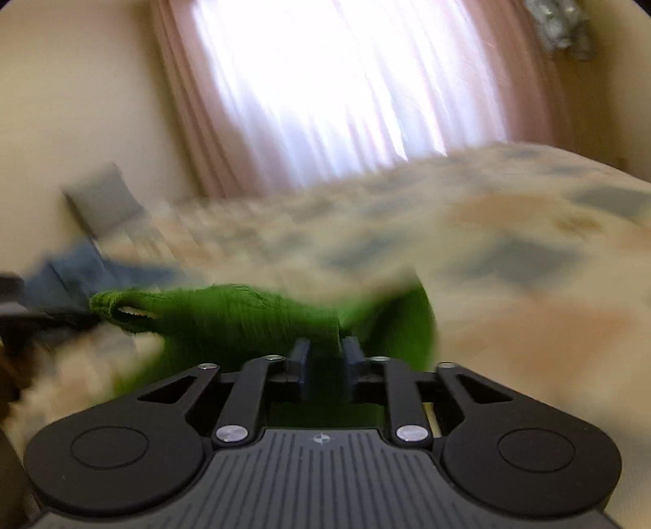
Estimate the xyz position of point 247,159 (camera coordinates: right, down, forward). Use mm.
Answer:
(-562, -844, 2092)

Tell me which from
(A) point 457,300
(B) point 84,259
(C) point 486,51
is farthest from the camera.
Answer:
(C) point 486,51

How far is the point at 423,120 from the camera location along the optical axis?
1.626 meters

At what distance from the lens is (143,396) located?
0.066 m

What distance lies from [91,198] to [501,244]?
1850 mm

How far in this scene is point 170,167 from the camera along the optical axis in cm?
203.7

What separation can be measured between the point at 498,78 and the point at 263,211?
1.623 metres

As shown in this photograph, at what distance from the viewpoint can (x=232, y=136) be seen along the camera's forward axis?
2.023 m

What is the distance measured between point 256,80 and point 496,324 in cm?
215.0

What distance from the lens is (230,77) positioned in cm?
178.7

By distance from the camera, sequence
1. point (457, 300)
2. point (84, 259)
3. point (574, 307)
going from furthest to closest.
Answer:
point (84, 259) > point (457, 300) > point (574, 307)

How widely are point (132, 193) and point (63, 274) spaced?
1320mm

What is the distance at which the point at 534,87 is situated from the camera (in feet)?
4.096

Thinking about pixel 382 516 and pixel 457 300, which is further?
pixel 457 300

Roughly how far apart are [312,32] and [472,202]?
180.8 centimetres

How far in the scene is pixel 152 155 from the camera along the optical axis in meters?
1.885

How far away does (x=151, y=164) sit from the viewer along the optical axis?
1.868 m

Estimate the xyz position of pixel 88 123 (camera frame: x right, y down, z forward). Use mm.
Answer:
(-1548, -983, 1351)

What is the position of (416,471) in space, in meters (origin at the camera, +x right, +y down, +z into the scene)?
(0.017, 0.036, 0.044)

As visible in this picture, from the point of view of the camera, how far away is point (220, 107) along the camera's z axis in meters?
1.927

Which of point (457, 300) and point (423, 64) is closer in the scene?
point (457, 300)

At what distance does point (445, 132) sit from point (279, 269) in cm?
156.6

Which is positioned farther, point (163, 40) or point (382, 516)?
point (163, 40)
